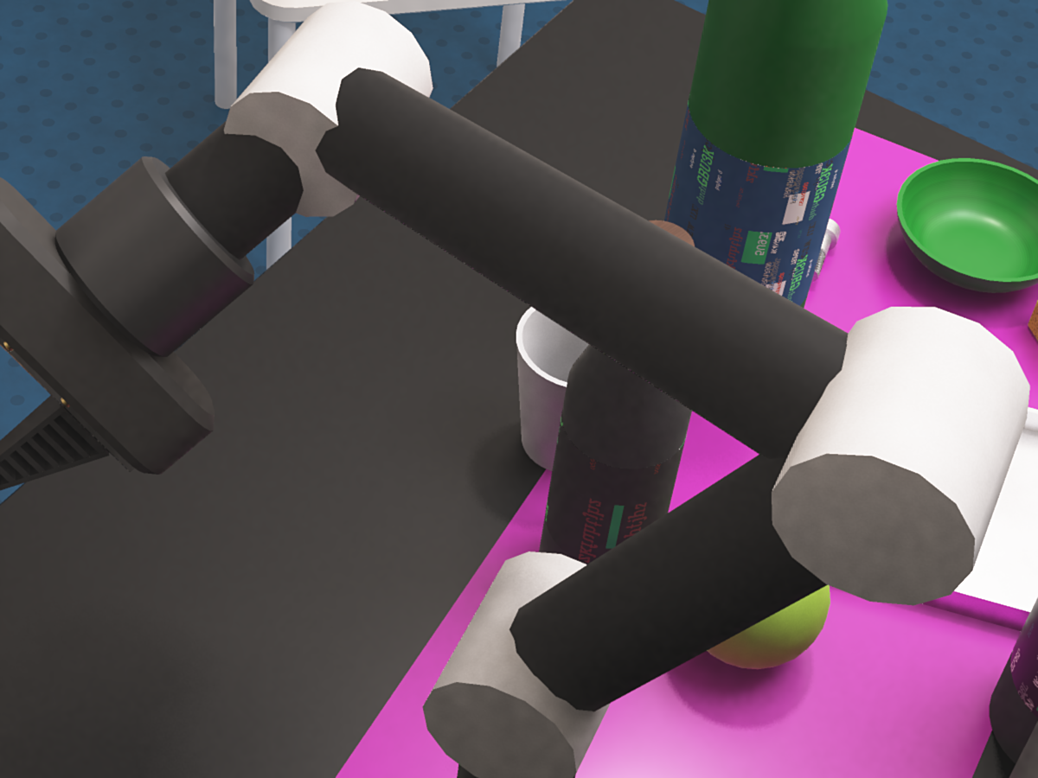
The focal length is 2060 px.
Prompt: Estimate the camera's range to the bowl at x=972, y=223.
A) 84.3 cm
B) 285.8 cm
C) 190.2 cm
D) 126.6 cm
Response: D)

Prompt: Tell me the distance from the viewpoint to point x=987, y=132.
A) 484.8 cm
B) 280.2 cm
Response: B)

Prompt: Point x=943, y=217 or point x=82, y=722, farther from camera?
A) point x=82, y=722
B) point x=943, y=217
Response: B)

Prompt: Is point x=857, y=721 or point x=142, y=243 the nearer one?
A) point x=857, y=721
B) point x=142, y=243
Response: B)

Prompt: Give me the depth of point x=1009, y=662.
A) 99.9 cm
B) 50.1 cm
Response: A)

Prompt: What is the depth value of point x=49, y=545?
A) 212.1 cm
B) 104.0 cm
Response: B)

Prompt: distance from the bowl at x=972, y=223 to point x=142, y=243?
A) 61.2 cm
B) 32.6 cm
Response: A)

